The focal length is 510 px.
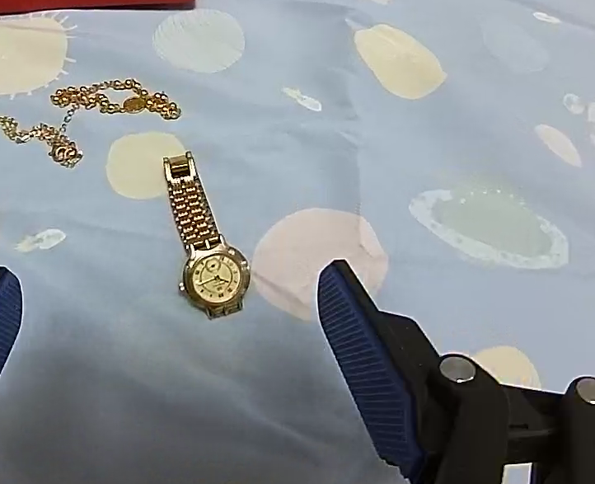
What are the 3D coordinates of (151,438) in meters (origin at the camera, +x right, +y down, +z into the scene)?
(-0.042, 0.064, 0.149)

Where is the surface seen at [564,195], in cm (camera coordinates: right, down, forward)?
(12.5, -1.4, 21.2)

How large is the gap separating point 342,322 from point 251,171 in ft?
0.338

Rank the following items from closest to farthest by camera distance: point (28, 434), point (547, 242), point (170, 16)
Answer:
point (28, 434)
point (547, 242)
point (170, 16)

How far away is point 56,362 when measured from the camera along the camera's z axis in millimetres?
154

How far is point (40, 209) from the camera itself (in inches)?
7.04

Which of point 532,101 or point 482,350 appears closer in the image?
point 482,350

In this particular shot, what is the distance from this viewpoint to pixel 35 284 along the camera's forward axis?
0.165 m

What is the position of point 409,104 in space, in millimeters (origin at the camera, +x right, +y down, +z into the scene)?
(53, -59, 222)

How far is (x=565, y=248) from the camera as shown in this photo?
199 millimetres

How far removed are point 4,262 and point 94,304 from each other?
40 mm

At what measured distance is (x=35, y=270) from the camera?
0.549 feet

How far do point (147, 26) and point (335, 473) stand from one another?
0.219 metres

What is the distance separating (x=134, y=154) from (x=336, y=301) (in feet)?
0.397

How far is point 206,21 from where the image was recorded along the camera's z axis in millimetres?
238

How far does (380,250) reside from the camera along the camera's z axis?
0.189m

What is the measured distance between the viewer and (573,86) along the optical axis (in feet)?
0.814

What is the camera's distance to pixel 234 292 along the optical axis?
0.555 ft

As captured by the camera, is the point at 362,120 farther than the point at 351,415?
Yes

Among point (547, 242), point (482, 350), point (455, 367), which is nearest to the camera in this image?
point (455, 367)

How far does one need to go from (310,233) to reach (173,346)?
0.210 feet

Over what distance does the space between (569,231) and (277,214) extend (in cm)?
13.1
